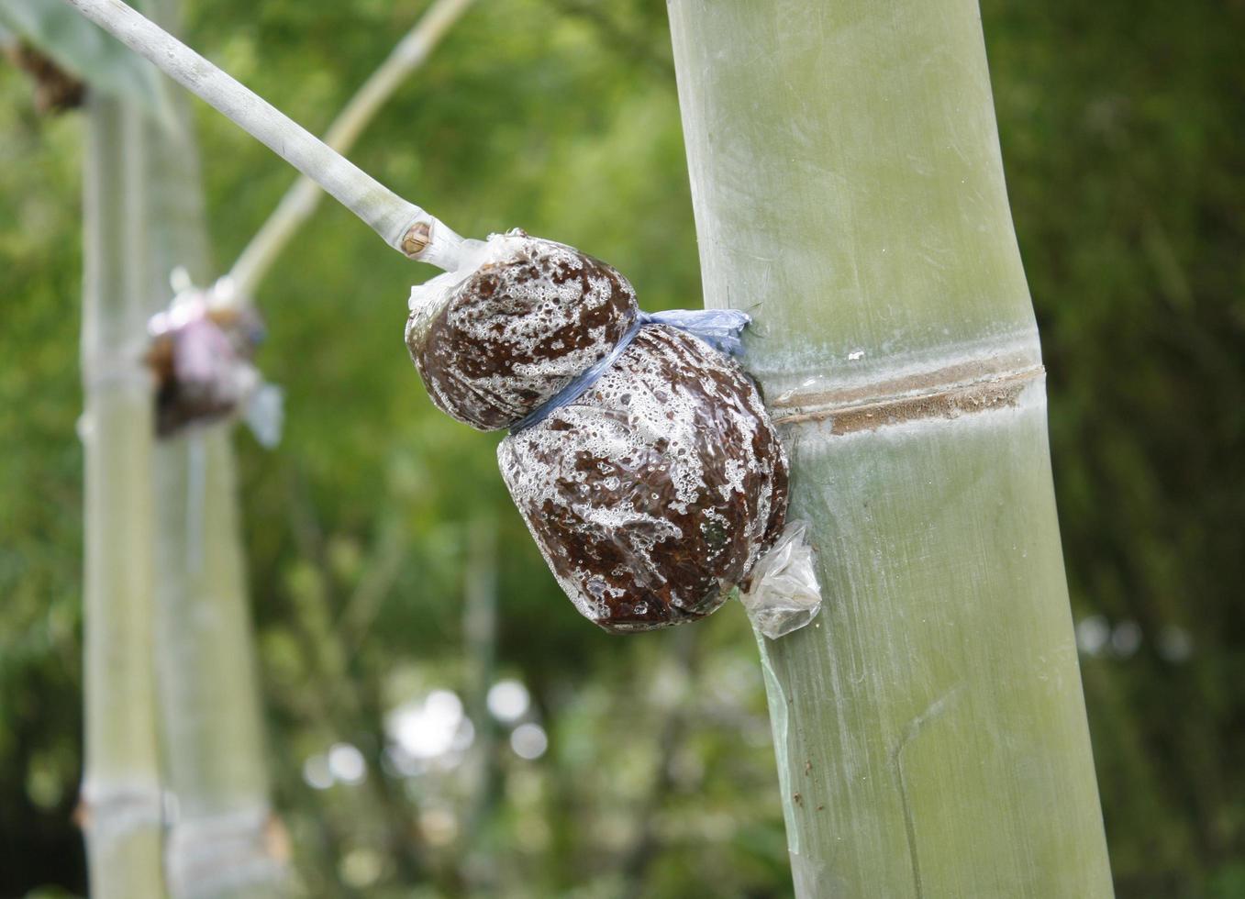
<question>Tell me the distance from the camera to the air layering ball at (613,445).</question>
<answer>~49.7 cm</answer>
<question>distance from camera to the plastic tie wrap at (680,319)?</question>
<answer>~51.6 cm</answer>
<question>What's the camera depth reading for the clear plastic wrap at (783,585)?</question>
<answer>~50.9 cm</answer>
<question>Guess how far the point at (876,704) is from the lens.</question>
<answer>~50.5 cm</answer>
